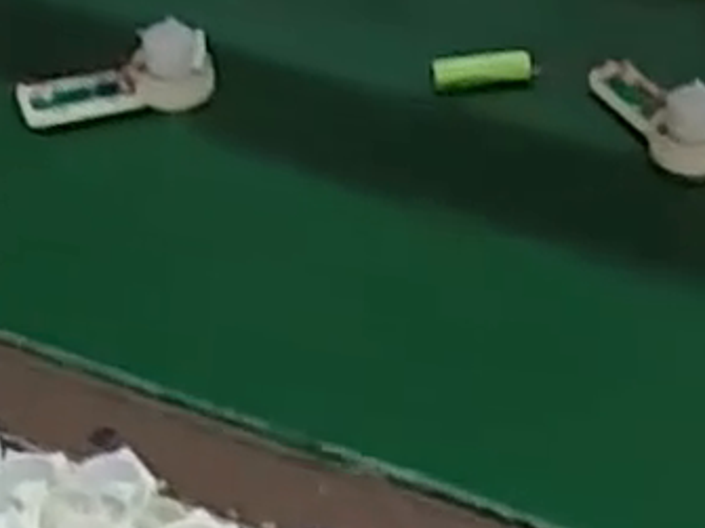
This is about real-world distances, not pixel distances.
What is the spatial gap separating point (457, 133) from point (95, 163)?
179 mm

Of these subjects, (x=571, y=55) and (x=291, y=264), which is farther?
(x=571, y=55)

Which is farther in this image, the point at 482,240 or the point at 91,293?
the point at 482,240

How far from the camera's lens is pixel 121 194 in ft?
2.39

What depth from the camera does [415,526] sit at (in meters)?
0.55

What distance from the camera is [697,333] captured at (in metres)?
0.78

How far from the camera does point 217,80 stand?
772 millimetres

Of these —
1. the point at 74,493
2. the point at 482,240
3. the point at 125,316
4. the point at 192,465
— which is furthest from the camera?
the point at 482,240

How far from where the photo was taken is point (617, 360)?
30.51 inches

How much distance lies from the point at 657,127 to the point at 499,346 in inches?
5.31

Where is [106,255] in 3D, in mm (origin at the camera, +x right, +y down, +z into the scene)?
(-111, -4, 705)

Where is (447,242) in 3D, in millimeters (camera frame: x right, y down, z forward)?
(47, -10, 754)

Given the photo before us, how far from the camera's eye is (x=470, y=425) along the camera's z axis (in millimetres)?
756

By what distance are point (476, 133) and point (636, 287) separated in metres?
0.11

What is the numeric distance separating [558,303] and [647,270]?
5.0cm

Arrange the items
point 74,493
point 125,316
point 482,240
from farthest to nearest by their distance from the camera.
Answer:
1. point 482,240
2. point 125,316
3. point 74,493

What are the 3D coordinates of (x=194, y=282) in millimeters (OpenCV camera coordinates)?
(-71, 9, 702)

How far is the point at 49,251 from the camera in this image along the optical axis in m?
0.70

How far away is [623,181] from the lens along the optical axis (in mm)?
772

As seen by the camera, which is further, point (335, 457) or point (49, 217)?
point (49, 217)

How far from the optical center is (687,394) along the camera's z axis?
0.78m

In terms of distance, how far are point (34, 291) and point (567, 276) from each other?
26.2 centimetres

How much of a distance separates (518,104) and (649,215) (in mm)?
88
